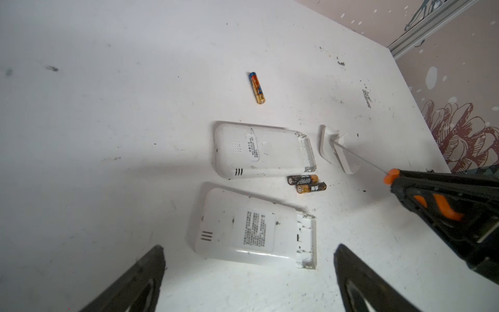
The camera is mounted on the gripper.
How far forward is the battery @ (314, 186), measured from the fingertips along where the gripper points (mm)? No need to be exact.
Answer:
114
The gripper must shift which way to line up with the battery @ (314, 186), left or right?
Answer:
right
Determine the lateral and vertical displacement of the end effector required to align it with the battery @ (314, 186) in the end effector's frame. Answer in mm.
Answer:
84 right, then 46 down
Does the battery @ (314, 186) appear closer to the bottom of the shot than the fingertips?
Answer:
no
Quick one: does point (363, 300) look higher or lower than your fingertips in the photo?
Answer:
lower
